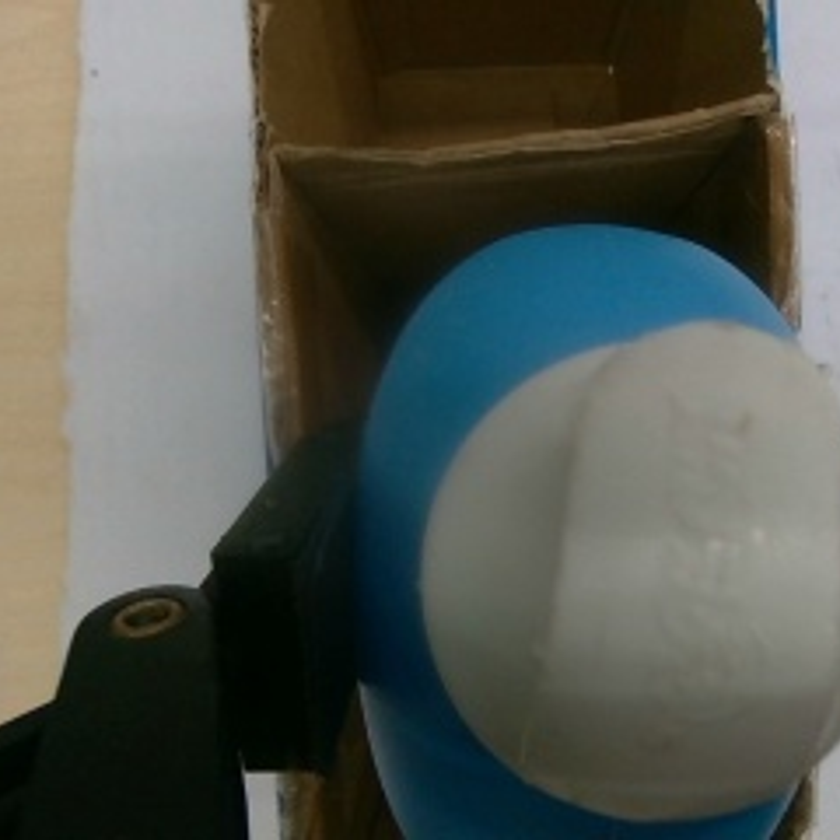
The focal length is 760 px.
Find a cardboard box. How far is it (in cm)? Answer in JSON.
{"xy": [474, 120], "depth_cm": 30.6}
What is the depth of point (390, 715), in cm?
8.1
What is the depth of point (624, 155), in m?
0.155
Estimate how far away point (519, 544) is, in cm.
6.0
